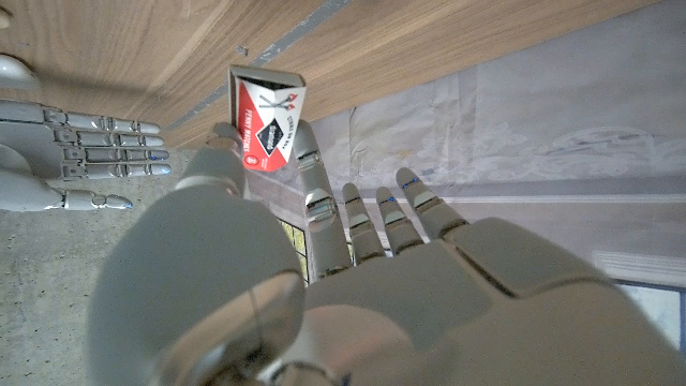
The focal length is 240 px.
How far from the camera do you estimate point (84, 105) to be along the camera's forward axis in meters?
0.417

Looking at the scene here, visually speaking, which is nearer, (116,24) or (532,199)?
(116,24)

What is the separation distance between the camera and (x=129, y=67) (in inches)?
12.42

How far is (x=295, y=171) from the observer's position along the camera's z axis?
67.2 cm

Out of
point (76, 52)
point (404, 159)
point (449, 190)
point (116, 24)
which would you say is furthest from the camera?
point (404, 159)

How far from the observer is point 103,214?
65.2 cm

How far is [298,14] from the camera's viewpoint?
0.816 ft

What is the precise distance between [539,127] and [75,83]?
0.671m

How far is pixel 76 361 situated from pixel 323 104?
851 mm

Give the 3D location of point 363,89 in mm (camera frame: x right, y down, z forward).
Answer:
(49, -189, 448)

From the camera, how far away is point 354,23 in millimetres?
268

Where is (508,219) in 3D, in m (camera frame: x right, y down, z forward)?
(0.260, 0.028, 0.363)

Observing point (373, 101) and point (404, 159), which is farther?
point (373, 101)

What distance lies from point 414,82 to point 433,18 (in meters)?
0.168

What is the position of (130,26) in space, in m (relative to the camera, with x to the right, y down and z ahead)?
(-0.212, -0.162, 0.244)

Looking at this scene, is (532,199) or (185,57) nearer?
(185,57)

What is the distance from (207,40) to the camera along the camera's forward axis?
27.6 centimetres

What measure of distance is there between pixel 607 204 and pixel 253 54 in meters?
0.485

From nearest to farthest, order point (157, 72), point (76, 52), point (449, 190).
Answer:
point (76, 52), point (157, 72), point (449, 190)

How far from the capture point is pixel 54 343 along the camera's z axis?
0.580m

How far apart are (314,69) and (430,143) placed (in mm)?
236

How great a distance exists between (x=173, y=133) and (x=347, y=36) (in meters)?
0.554

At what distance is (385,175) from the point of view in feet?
1.639
